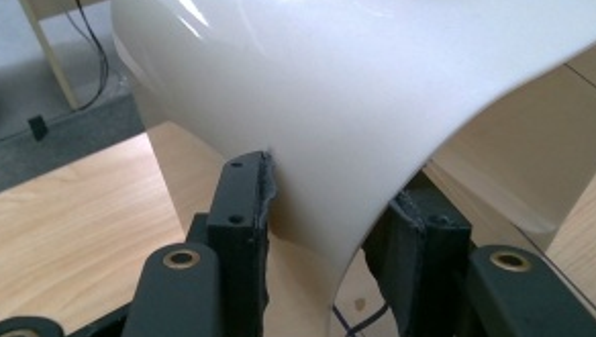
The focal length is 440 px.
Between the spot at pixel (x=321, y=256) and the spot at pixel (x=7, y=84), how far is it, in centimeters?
199.9 cm

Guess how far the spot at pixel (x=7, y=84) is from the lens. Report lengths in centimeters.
168.9 cm

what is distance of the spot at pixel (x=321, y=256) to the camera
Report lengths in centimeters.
9.5 cm

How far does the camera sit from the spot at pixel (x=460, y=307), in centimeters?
7.6 cm

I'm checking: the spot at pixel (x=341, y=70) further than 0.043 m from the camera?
yes

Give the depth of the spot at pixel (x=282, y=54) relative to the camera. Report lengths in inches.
4.2 in

